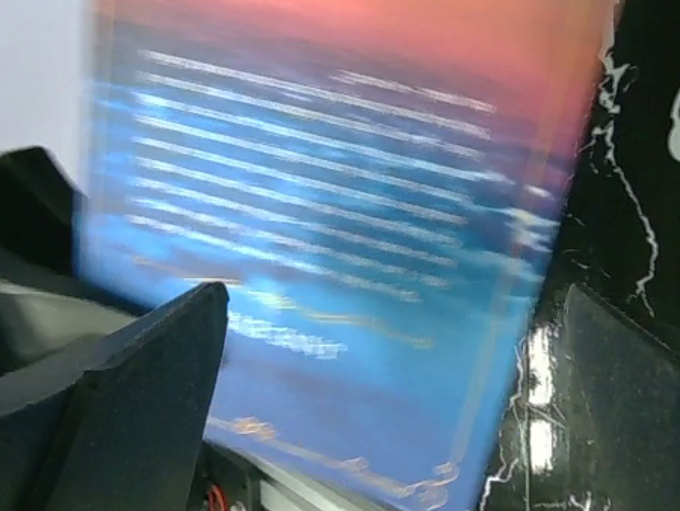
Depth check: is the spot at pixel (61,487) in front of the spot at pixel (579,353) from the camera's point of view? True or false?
True.
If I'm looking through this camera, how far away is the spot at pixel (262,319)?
19.0 cm.
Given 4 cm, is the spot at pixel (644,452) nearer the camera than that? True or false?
False.
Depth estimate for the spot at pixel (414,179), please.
15.8 cm.
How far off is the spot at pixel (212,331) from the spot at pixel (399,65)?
8.1 cm.
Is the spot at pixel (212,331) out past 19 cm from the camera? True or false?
False.
